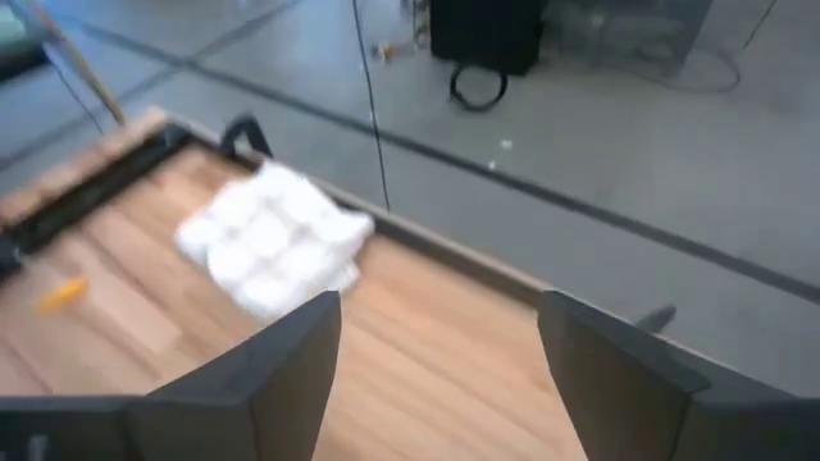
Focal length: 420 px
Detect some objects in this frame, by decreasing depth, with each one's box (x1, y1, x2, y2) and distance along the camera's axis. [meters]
black box: [430, 0, 543, 76]; 2.247 m
black cable loop: [450, 63, 507, 113]; 2.183 m
white cloth: [176, 163, 374, 320]; 0.581 m
orange object: [37, 277, 88, 314]; 0.568 m

